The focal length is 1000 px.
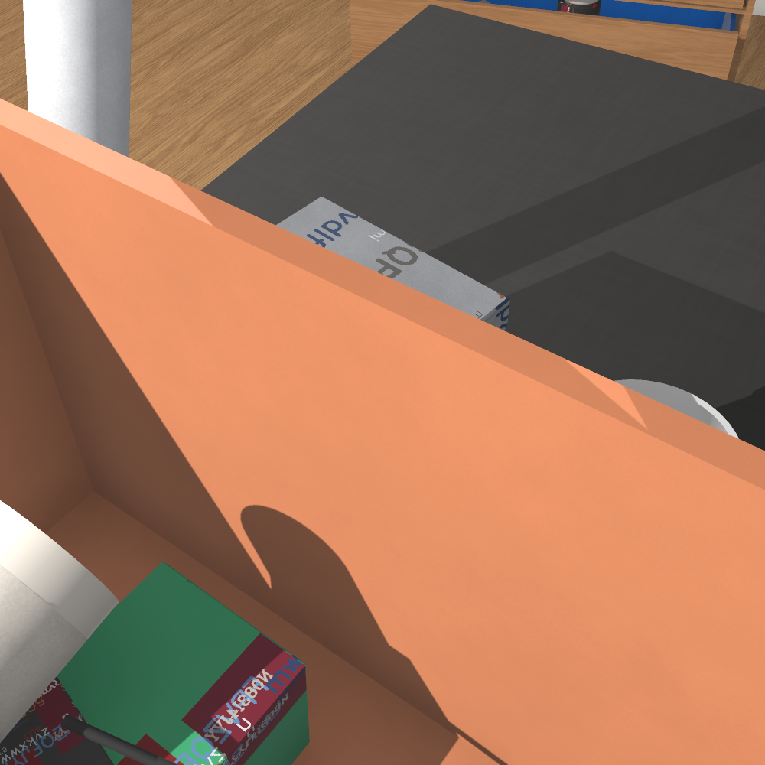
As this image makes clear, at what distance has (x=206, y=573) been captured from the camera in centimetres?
46.6

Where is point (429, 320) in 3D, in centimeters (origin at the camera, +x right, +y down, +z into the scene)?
(1.2, -1.6, 26.4)

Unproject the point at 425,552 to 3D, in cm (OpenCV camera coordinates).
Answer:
(1.4, 5.7, 33.4)

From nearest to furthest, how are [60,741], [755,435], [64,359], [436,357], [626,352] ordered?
[436,357], [60,741], [64,359], [755,435], [626,352]

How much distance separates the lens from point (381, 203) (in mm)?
672

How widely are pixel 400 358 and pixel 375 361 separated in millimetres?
11

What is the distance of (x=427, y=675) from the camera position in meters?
0.39

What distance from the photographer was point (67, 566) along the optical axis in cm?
30.5

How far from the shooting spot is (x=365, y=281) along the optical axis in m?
0.28

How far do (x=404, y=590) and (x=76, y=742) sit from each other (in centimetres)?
12.2

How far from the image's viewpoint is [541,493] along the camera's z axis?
275 millimetres

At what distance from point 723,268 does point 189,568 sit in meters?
0.37

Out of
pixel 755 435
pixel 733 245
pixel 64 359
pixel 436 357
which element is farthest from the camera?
pixel 733 245

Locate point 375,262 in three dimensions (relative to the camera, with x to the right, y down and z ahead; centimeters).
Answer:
(-0.2, -4.6, 38.2)

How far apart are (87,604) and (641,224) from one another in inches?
18.19

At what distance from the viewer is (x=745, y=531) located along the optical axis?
0.24m

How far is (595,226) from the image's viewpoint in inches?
25.64

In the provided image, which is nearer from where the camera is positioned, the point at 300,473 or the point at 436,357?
the point at 436,357

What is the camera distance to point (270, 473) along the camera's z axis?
1.209 ft

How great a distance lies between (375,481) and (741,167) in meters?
0.48

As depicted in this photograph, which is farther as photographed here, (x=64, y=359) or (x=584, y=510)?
(x=64, y=359)

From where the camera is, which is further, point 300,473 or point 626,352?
point 626,352

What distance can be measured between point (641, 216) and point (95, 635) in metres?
0.45
